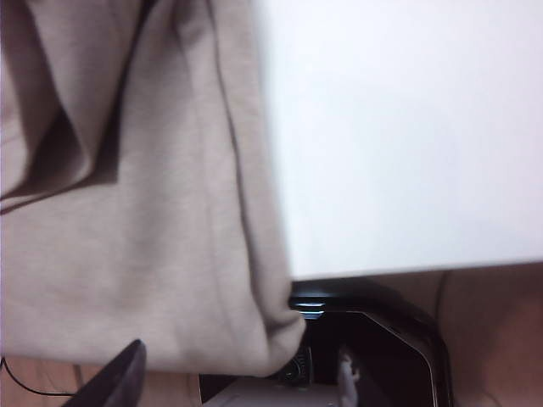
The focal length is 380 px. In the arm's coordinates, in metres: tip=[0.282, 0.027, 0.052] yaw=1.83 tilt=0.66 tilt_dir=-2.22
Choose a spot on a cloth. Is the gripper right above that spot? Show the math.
Cloth: pixel (142, 233)
Going straight down, the gripper lands at: (269, 331)
Offset right in the image ≈ -0.052 m
Offset up in the image ≈ 0.023 m
Image right, in the arm's axes = (cos(yaw), sin(yaw)) = (cos(1.83), sin(1.83)) = (-0.256, 0.967)
Image up, in the arm's axes = (-sin(yaw), cos(yaw)) = (-0.967, -0.256)
Move = offset right × image right + offset up × image up = -0.052 × (-0.256, 0.967) + 0.023 × (-0.967, -0.256) = (-0.009, -0.056) m
New position = tip + move = (0.282, 0.027) + (-0.009, -0.056) = (0.273, -0.029) m
Distance to move = √((-0.009)² + (-0.056)²) = 0.057 m
Lined up (within 0.02 m)? 0.057 ≥ 0.02, so no
